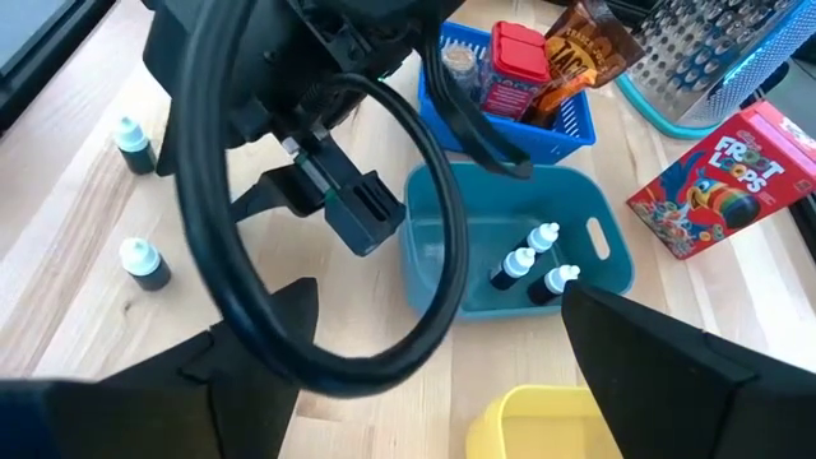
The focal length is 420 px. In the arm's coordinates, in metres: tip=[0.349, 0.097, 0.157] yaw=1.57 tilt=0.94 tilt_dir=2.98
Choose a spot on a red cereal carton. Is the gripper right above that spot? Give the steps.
Red cereal carton: pixel (743, 174)
Where the gripper would land: (445, 297)
Offset right in the image ~ 0.267 m
Offset up in the image ~ 0.154 m
Image right, in the arm's axes = (cos(yaw), sin(yaw)) = (cos(1.57), sin(1.57)) = (0.001, 1.000)
Image up, in the arm's axes = (-sin(yaw), cos(yaw)) = (-1.000, 0.001)
Move = offset right * image right + offset up * image up = 0.267 * (0.001, 1.000) + 0.154 * (-1.000, 0.001) = (-0.154, 0.267) m
Target = tip + move = (0.349, 0.097) + (-0.154, 0.267) = (0.195, 0.364) m
Length of the move = sqrt((-0.154)**2 + 0.267**2) = 0.308 m
Lined up (within 0.02 m)? 0.308 >= 0.02, so no
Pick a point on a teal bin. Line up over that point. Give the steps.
Teal bin: pixel (511, 204)
Where the gripper would land: (445, 297)
Offset right in the image ~ 0.109 m
Offset up in the image ~ 0.150 m
Image right, in the arm's axes = (cos(yaw), sin(yaw)) = (cos(1.57), sin(1.57)) = (0.001, 1.000)
Image up, in the arm's axes = (-sin(yaw), cos(yaw)) = (-1.000, 0.001)
Move = offset right * image right + offset up * image up = 0.109 * (0.001, 1.000) + 0.150 * (-1.000, 0.001) = (-0.150, 0.109) m
Target = tip + move = (0.349, 0.097) + (-0.150, 0.109) = (0.199, 0.206) m
Length of the move = sqrt((-0.150)**2 + 0.109**2) = 0.185 m
Lined up already (within 0.02 m)? 0.185 >= 0.02, so no
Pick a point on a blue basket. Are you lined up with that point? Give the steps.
Blue basket: pixel (548, 145)
Where the gripper would land: (445, 297)
Offset right in the image ~ 0.140 m
Offset up in the image ~ 0.199 m
Image right, in the arm's axes = (cos(yaw), sin(yaw)) = (cos(1.57), sin(1.57)) = (0.001, 1.000)
Image up, in the arm's axes = (-sin(yaw), cos(yaw)) = (-1.000, 0.001)
Move = offset right * image right + offset up * image up = 0.140 * (0.001, 1.000) + 0.199 * (-1.000, 0.001) = (-0.199, 0.140) m
Target = tip + move = (0.349, 0.097) + (-0.199, 0.140) = (0.150, 0.237) m
Length of the move = sqrt((-0.199)**2 + 0.140**2) = 0.243 m
Lined up (within 0.02 m)? 0.243 >= 0.02, so no
